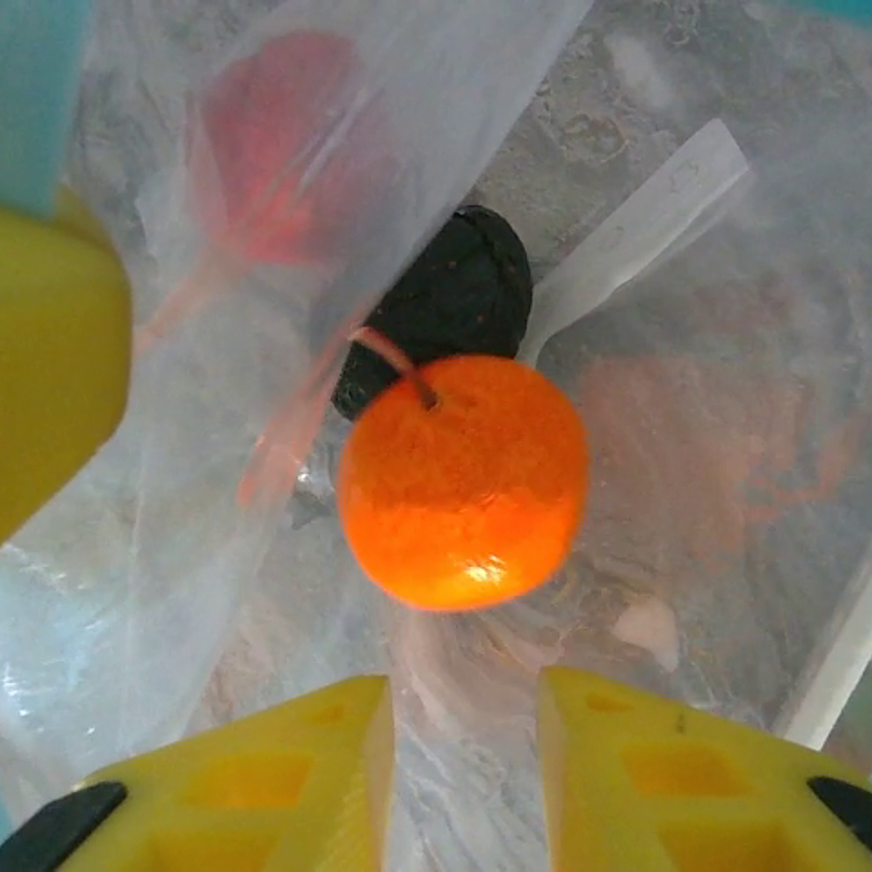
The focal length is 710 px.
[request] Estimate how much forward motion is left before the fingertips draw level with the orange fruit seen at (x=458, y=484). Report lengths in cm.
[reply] 6.7
